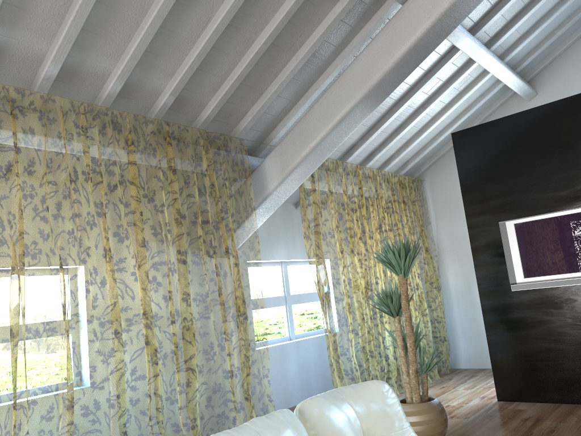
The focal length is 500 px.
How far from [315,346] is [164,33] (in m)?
3.98

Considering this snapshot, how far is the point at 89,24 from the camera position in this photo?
9.87 ft

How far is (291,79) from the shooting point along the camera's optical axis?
4.25 m

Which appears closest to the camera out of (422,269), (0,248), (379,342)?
(0,248)

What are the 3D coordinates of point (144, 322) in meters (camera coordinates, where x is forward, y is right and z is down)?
(10.80, -3.14, 2.25)

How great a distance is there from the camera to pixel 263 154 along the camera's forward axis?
486 centimetres

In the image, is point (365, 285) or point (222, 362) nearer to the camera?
point (222, 362)

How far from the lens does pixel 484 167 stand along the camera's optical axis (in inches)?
191

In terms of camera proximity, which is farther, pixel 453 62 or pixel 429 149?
pixel 429 149

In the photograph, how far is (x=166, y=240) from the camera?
8.83 m

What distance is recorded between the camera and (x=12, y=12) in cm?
275

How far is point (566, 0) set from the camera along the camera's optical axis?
5.10 meters

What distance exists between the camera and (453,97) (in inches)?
227

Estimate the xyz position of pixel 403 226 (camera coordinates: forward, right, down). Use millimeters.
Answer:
(13424, 3005, 219)

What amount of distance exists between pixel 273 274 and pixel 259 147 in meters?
1.69

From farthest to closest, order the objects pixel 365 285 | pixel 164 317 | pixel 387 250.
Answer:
1. pixel 365 285
2. pixel 164 317
3. pixel 387 250

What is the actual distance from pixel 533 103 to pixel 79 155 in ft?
22.6

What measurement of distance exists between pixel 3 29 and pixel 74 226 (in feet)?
18.3

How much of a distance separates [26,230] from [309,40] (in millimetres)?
6118

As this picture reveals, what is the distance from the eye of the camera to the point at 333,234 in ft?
37.4

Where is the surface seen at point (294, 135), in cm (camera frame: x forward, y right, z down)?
(431, 4, -71)

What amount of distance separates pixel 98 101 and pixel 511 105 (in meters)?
5.04
